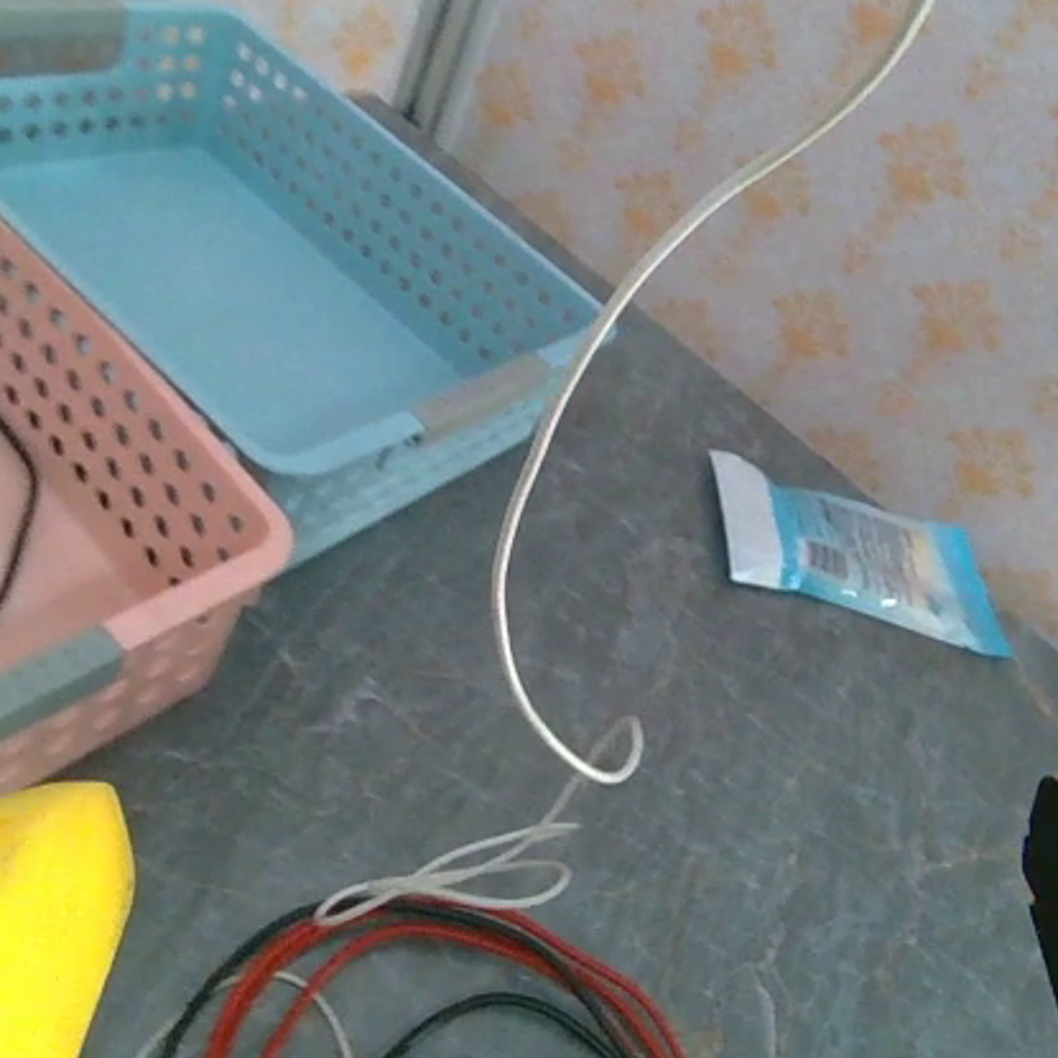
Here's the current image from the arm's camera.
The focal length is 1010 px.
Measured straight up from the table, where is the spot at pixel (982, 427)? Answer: approx. 4.8 centimeters
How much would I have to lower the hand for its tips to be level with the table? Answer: approx. 23.2 centimeters
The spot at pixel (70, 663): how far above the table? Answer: approx. 8.5 centimeters
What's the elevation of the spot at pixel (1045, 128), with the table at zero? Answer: approx. 20.7 centimeters
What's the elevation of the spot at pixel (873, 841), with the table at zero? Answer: approx. 0.0 centimeters
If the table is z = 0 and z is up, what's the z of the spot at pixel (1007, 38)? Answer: approx. 23.3 centimeters
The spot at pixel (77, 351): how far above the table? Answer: approx. 6.6 centimeters
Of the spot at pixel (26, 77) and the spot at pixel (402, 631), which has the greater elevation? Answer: the spot at pixel (26, 77)
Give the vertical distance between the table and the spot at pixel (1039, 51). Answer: approx. 23.6 centimeters
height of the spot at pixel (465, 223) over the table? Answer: approx. 7.2 centimeters
